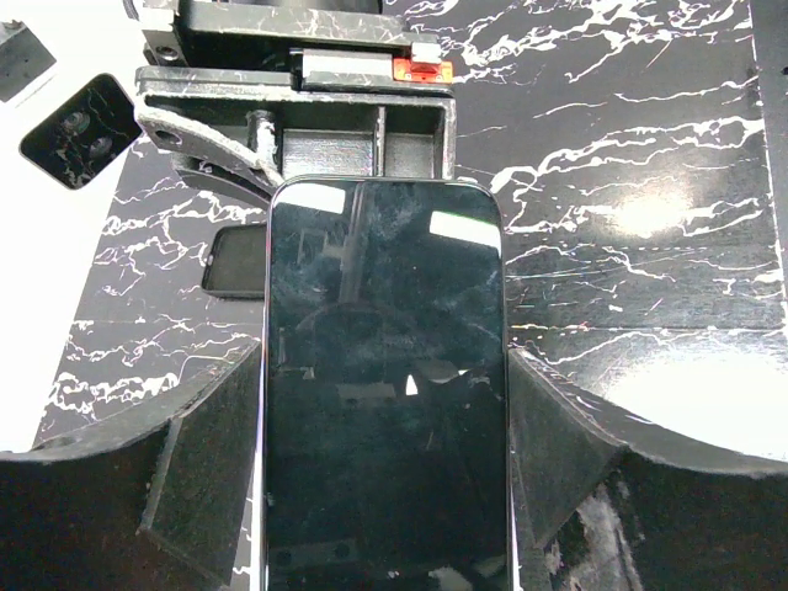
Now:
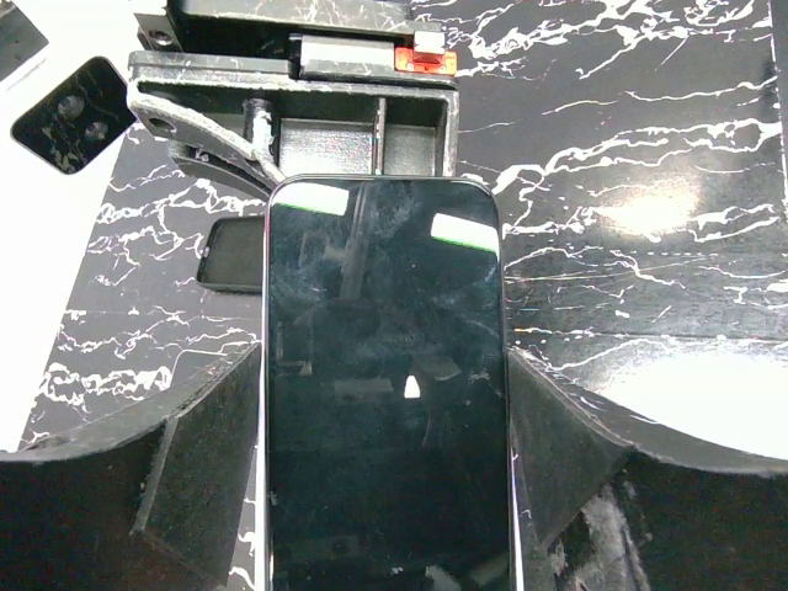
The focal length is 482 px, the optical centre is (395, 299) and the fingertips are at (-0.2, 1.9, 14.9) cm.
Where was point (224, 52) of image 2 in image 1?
[228, 66]
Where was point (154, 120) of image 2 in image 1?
[160, 132]
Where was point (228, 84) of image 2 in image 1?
[232, 96]
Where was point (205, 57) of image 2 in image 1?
[209, 71]
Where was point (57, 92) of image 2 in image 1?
[64, 109]
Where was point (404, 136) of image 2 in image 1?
[403, 143]
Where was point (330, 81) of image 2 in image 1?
[331, 92]
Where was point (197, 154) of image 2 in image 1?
[201, 166]
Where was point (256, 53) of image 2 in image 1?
[259, 67]
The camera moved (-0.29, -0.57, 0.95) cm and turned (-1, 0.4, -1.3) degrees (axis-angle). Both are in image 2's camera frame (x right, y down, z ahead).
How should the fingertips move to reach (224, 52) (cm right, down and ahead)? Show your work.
Same point in image 1: (228, 66)
Lens distortion: small
Without the rotation = (228, 66) rotated by (1, -0.4, 1.3) degrees = (228, 51)
Disparity in x = 228 - 224 = 4 px, too small to triangulate
Depth: about 15.1 cm
Right of the camera: about -5.4 cm
Down from the camera: about -7.9 cm
From the fingertips = (right, down, depth) - fingertips = (-5.4, -7.9, 15.1) - (-0.2, 1.9, 14.9) = (-5.2, -9.8, 0.2) cm
If I closed now, would that point be between the fingertips? no
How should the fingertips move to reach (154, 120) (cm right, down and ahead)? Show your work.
Same point in image 1: (160, 132)
Lens distortion: small
Without the rotation = (160, 132) rotated by (1, -0.4, 1.3) degrees = (158, 117)
Disparity in x = 158 - 154 = 4 px, too small to triangulate
Depth: about 14.9 cm
Right of the camera: about -7.6 cm
Down from the camera: about -5.6 cm
From the fingertips = (right, down, depth) - fingertips = (-7.6, -5.6, 14.9) - (-0.2, 1.9, 14.9) = (-7.4, -7.5, 0.0) cm
If I closed now, would that point be between the fingertips? no
